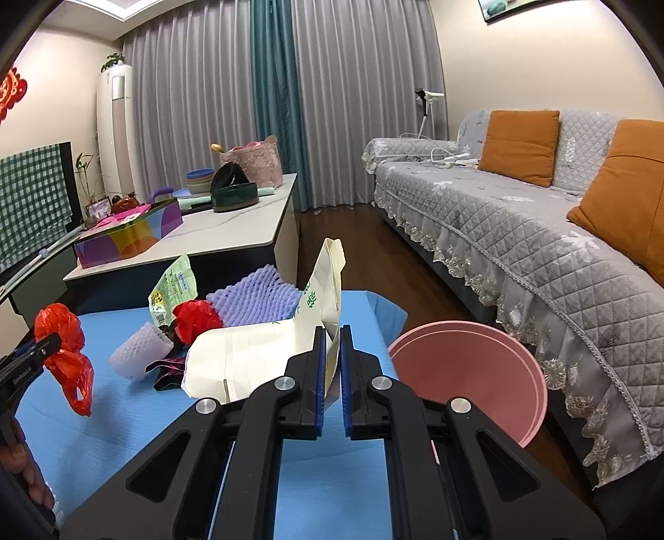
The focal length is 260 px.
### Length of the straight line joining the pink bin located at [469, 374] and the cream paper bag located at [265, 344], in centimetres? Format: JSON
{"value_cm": 38.5}

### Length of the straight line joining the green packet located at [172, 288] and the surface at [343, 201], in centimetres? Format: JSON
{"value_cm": 202.7}

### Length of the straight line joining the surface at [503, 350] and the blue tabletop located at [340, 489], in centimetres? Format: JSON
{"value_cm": 32.3}

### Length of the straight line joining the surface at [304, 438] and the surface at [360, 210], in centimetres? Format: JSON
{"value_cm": 209.0}

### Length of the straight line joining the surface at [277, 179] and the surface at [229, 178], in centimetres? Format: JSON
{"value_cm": 21.8}

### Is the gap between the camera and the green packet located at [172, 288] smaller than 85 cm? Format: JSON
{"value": true}

